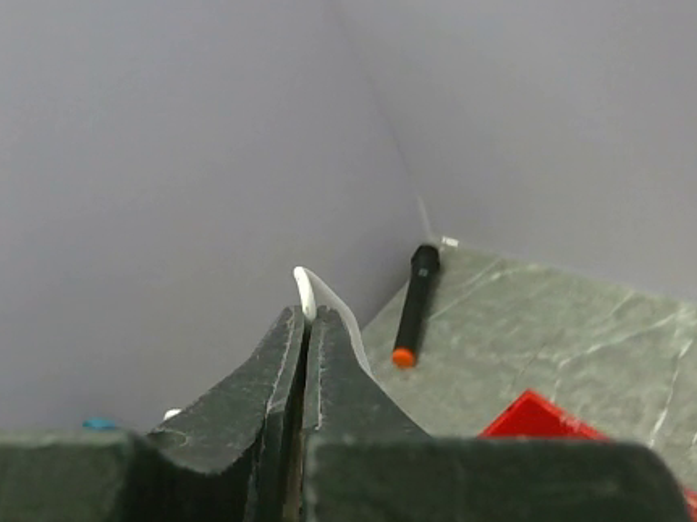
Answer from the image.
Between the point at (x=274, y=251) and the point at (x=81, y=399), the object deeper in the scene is the point at (x=274, y=251).
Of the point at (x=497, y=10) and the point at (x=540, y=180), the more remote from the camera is the point at (x=540, y=180).
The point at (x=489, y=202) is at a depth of 1.010m.
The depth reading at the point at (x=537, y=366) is 0.868m.
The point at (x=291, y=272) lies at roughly 0.992m from the camera.
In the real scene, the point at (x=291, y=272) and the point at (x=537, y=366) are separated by 0.386m, point to point.
